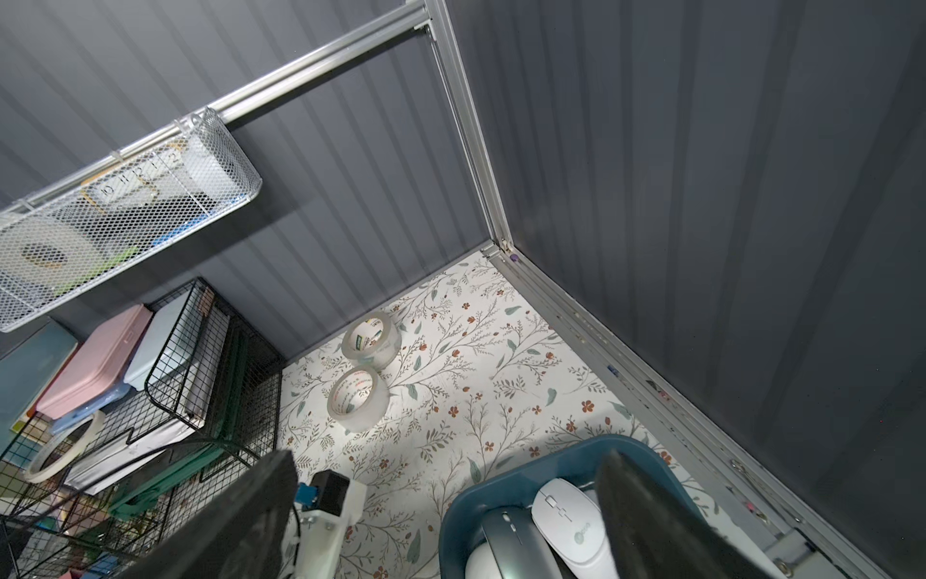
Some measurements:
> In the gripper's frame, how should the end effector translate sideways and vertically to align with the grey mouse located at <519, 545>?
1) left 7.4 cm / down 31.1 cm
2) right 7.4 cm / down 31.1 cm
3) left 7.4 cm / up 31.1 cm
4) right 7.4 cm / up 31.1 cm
2
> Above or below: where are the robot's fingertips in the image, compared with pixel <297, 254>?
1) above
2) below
2
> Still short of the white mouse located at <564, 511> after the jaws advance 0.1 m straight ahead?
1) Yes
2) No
1
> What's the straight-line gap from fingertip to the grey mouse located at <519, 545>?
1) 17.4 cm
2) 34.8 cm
2
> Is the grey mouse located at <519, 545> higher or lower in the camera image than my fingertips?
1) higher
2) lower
2
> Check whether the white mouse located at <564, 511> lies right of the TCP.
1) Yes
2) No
1
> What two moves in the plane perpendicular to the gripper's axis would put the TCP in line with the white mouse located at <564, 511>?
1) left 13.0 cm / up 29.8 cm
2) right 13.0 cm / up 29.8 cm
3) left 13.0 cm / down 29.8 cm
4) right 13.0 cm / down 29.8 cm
4
